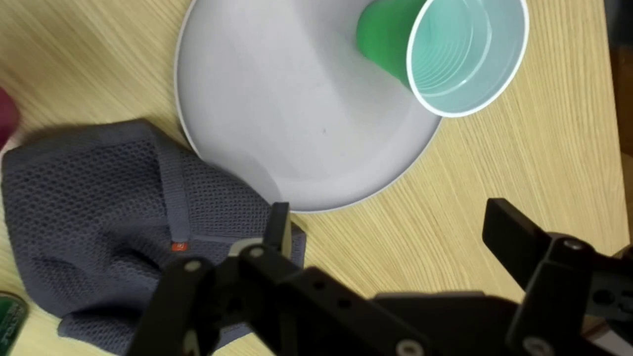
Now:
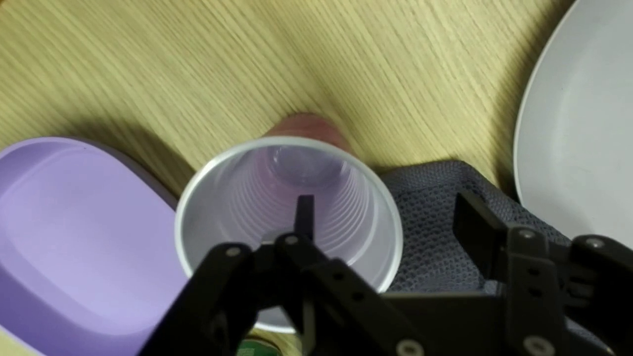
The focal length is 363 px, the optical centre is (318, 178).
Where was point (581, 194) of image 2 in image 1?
[248, 145]
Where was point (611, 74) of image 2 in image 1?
[247, 55]
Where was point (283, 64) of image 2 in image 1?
out of view
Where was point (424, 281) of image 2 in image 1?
[113, 221]
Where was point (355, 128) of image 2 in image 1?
[40, 94]
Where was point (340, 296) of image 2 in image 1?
on the gripper
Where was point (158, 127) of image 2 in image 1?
out of view
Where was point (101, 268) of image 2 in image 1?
out of view
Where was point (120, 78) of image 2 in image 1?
out of view
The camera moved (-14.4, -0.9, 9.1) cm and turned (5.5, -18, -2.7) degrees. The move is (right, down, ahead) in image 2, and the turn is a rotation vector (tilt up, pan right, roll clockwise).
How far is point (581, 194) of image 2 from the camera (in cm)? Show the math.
Same point in image 1: (248, 145)
Lens distortion: small
With the camera's turn undone = (248, 145) rotated by (-5.5, 18, 2.7) degrees = (364, 180)
Shift in x = 364 − 581 = -217 px
Pixels from centre = 364 − 318 = 46 px
Depth = (focal length × move right − pixels from centre × move ahead) / shift = (363 × (-14.4) − 46 × 9.1) / (-217) = (-5227.2 − 418.6) / (-217) = -5645.8 / (-217) = 26.0 cm
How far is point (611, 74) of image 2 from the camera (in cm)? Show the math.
Same point in image 1: (247, 55)
Lens distortion: small
With the camera's turn undone = (247, 55) rotated by (-5.5, 18, 2.7) degrees = (367, 93)
Shift in x = 367 − 611 = -244 px
Pixels from centre = 367 − 318 = 49 px
Depth = (focal length × move right − pixels from centre × move ahead) / shift = (363 × (-14.4) − 49 × 9.1) / (-244) = (-5227.2 − 445.9) / (-244) = -5673.1 / (-244) = 23.3 cm
